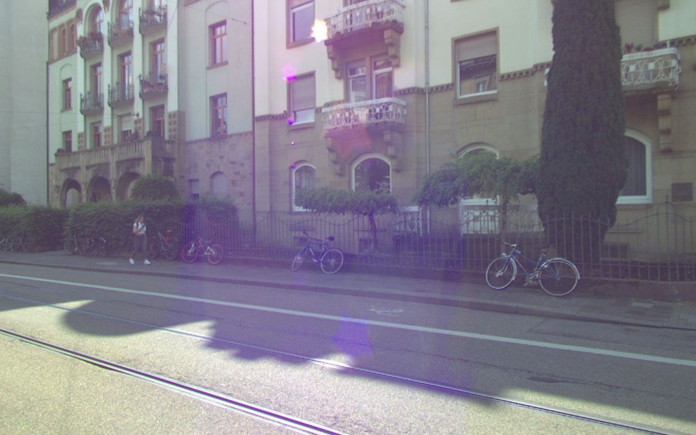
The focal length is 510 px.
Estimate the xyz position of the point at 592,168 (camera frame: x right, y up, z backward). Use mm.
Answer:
(4668, 915, -10468)

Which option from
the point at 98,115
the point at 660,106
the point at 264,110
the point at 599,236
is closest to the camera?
the point at 599,236

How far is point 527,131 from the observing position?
16636 mm

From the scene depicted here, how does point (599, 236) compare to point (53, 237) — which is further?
point (53, 237)

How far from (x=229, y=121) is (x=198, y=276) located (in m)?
12.7

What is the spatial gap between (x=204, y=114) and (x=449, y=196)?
16.2 meters

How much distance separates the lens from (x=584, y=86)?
10.6 meters

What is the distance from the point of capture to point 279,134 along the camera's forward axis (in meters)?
22.1

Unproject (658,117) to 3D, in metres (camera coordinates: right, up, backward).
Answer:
(8.09, 2.57, -14.48)

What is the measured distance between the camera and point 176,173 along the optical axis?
25.1m

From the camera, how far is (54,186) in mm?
33173

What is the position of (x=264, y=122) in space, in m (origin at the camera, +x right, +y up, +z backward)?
(-3.70, 4.06, -22.28)

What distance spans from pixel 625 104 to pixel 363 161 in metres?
10.2

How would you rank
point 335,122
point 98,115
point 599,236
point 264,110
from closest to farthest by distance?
1. point 599,236
2. point 335,122
3. point 264,110
4. point 98,115

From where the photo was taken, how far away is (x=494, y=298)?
9.72 meters

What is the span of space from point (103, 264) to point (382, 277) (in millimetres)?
10026

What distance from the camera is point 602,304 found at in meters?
9.15

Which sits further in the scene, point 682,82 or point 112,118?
point 112,118

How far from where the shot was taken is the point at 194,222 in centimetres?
1957

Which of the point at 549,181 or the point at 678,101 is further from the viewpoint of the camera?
the point at 678,101

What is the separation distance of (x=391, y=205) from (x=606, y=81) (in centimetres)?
640

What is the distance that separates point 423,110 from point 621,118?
853 cm

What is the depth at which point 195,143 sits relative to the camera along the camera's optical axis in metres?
25.1
